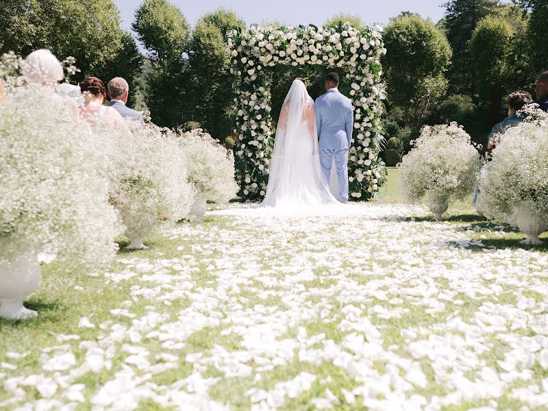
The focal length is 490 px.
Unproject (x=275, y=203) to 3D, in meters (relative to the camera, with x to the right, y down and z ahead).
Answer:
(0.05, -0.06, 13.12)

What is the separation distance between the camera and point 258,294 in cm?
484

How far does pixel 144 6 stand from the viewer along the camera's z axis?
1694 inches

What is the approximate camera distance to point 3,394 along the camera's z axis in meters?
2.82

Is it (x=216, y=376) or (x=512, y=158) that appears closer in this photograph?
(x=216, y=376)

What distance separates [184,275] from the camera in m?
5.52

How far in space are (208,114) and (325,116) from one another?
31.7m

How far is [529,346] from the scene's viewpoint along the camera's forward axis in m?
3.47

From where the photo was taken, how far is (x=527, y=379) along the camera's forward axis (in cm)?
301

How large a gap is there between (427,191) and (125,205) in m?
6.14

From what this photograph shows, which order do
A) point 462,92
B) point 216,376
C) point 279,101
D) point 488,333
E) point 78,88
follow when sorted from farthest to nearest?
1. point 462,92
2. point 279,101
3. point 78,88
4. point 488,333
5. point 216,376

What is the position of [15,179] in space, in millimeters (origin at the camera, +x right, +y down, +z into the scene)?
(-1928, -192, 3617)

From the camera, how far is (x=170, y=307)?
4457 mm

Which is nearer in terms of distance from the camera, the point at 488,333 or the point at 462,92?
the point at 488,333

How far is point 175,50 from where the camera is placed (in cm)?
4369

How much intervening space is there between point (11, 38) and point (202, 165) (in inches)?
983

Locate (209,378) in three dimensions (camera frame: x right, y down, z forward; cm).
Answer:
(-40, 107, 300)

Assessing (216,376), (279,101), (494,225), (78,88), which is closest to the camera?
(216,376)

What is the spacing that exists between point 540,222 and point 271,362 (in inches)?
214

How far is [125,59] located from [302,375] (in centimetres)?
4248

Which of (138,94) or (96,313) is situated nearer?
(96,313)

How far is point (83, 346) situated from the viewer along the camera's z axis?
3520 mm

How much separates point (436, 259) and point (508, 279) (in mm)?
1183
